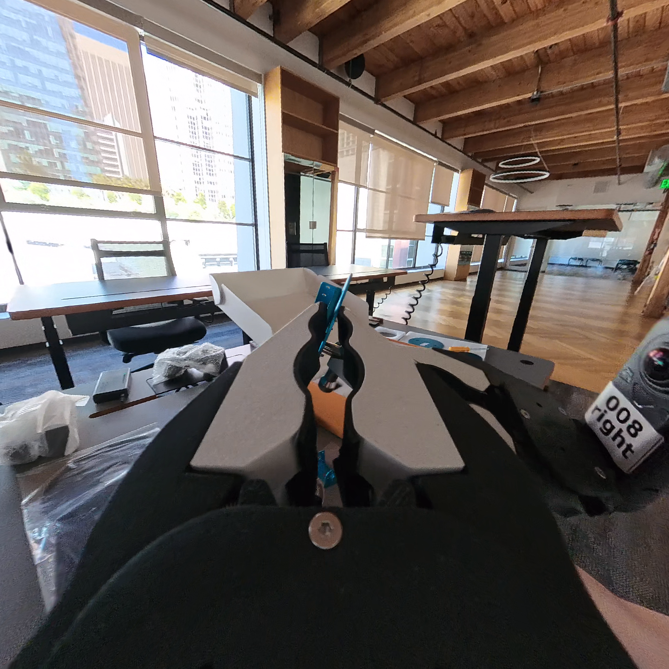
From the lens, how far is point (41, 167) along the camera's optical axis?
2.456 meters

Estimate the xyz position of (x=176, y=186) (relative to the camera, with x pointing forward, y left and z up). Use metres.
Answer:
(3.223, 1.811, 1.695)

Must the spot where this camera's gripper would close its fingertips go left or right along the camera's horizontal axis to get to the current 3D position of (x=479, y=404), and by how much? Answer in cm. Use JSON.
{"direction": "right", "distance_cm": 8.6}

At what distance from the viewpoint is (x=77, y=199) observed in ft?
8.743

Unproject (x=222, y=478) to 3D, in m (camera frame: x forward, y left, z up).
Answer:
(0.063, 0.025, -0.032)

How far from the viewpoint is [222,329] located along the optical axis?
3217mm

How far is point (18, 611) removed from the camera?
26.4 centimetres

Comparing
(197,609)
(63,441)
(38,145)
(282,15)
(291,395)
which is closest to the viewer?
(197,609)

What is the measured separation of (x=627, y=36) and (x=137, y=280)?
5.987 meters

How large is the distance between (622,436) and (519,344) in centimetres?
240.1

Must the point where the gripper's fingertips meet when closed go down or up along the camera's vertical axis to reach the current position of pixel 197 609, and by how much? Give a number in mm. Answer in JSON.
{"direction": "down", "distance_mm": 55}

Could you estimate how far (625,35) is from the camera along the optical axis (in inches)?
132.07

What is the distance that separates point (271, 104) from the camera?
3.263 m

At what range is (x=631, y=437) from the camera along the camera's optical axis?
0.144 meters

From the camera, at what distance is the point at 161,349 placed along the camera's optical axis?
169.1 centimetres

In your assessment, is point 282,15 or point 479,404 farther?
point 282,15

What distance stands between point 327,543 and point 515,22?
17.027ft

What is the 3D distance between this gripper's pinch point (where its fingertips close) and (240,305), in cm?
54.1

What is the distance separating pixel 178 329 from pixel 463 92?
5.877 metres

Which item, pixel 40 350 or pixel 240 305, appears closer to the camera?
pixel 240 305

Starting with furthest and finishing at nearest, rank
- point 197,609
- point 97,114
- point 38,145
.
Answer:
point 97,114
point 38,145
point 197,609

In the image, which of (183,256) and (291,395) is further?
(183,256)

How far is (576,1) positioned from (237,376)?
197.80 inches

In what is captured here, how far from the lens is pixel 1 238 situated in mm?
2400

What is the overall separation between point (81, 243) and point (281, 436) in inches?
148.74

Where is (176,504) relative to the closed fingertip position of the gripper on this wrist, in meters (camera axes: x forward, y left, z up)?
(-0.095, 0.032, -0.049)

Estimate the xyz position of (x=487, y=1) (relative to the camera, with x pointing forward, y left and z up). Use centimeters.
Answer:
(297.0, -162.4, 352.3)
